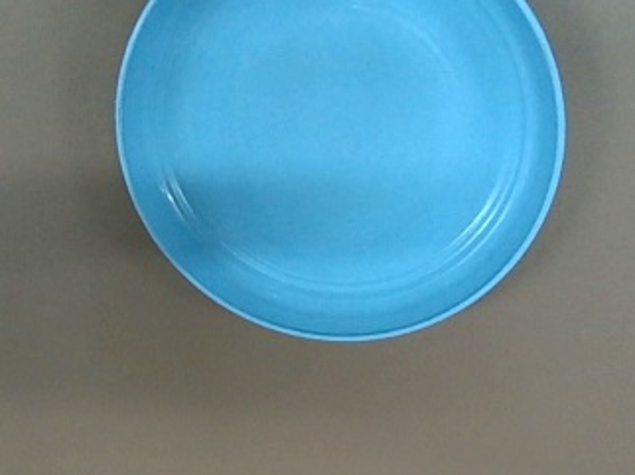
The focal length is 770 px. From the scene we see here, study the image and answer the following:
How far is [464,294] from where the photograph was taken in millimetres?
358

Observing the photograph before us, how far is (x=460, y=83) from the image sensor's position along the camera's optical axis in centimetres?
33.9

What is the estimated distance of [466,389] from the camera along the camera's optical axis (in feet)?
1.329

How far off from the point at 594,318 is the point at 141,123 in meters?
0.240

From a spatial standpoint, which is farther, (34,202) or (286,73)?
(34,202)

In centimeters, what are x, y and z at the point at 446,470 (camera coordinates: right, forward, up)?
(7.3, 42.8, -13.2)

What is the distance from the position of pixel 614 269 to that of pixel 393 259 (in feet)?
0.351

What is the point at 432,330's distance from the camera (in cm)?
39.4

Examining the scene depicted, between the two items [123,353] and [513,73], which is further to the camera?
[123,353]

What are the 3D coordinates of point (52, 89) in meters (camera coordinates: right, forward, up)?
(-0.127, 0.368, 0.071)

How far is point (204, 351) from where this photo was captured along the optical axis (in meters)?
0.417

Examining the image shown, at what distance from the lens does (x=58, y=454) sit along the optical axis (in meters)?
0.459

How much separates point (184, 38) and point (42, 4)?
70 mm

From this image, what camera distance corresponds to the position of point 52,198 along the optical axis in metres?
0.391

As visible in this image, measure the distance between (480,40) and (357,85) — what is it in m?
0.056

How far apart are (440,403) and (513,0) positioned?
21.2cm

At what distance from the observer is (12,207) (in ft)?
1.300

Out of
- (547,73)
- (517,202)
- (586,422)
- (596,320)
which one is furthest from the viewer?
(586,422)

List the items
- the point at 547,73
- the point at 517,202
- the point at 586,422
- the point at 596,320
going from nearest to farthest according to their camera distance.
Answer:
the point at 547,73, the point at 517,202, the point at 596,320, the point at 586,422

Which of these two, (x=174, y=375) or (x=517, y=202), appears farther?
(x=174, y=375)

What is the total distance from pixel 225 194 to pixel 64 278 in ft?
0.353

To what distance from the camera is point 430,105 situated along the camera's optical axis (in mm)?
345

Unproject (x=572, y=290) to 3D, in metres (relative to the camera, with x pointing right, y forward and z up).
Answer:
(0.126, 0.375, -0.026)
